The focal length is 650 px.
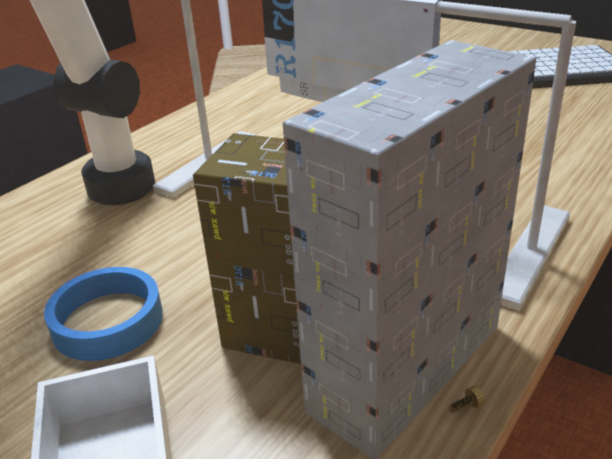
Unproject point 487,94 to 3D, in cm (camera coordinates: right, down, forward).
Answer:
(10.3, -7.7, 36.6)

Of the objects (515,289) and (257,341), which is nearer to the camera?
(257,341)

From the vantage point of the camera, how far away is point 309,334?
41.2 centimetres

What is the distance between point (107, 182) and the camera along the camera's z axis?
2.296 feet

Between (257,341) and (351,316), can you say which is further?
(257,341)

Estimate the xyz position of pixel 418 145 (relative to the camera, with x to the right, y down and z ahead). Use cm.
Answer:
(5.7, -4.3, 32.7)

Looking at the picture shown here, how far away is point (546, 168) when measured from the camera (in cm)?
54.3

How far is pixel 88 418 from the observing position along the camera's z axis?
0.466 metres

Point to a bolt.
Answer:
(470, 399)

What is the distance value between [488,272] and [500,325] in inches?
3.21

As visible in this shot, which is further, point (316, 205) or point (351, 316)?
point (351, 316)

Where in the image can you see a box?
[403,232]

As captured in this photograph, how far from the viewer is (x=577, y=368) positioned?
145.1 centimetres

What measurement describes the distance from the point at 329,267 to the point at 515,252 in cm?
28.4

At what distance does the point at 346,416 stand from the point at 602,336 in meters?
1.150

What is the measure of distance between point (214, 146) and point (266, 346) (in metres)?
0.391

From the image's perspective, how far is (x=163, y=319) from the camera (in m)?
0.556

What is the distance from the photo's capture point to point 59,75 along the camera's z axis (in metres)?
0.663

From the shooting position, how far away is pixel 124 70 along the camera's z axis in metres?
0.666
